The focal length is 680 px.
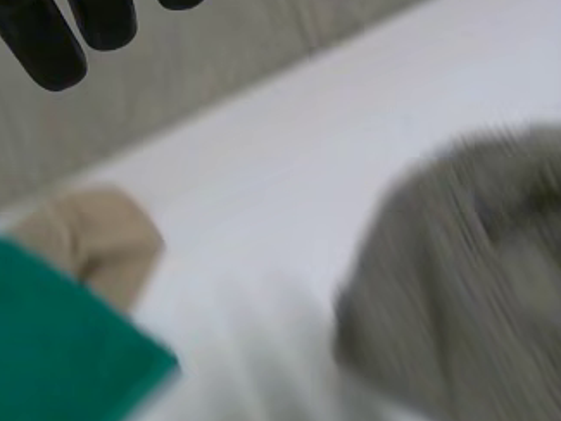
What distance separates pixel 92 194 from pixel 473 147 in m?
0.280

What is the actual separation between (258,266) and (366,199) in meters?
0.079

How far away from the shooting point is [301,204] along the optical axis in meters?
0.441

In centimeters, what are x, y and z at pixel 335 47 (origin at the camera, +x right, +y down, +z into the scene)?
(5.5, -16.1, 67.8)

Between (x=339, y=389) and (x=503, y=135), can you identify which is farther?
(x=503, y=135)

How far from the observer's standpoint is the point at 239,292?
0.385 m

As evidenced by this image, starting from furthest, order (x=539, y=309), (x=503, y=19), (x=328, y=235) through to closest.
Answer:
(x=503, y=19) > (x=328, y=235) > (x=539, y=309)

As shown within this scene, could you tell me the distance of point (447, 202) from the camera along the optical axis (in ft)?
1.240

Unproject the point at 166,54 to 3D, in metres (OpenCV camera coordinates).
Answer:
(-0.110, -0.152, 0.674)

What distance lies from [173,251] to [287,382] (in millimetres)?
161

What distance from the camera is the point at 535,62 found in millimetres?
495

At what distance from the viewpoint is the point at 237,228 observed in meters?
0.444

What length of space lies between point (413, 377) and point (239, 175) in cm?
25.6

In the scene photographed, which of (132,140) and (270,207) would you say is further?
(132,140)

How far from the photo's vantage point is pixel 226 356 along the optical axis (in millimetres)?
343

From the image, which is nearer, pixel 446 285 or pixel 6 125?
pixel 446 285

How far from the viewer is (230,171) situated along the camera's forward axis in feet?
1.707

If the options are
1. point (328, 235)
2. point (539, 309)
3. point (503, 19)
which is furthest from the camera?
point (503, 19)

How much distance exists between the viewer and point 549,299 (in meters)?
0.292

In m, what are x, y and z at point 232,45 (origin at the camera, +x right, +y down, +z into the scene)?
(-0.048, -0.165, 0.691)

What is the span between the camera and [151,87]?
680mm

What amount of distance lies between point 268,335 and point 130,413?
0.077 m

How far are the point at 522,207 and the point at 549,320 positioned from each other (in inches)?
3.18
